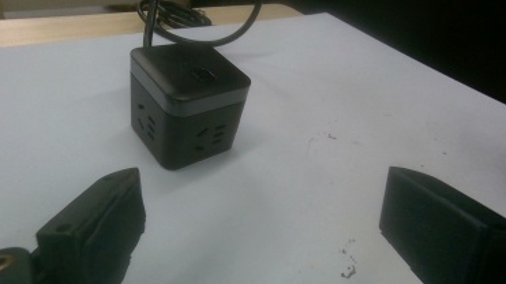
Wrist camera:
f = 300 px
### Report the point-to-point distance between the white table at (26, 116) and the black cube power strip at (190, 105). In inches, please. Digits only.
5

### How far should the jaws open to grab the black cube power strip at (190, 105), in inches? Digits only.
3

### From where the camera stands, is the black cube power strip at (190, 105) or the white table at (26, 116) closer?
black cube power strip

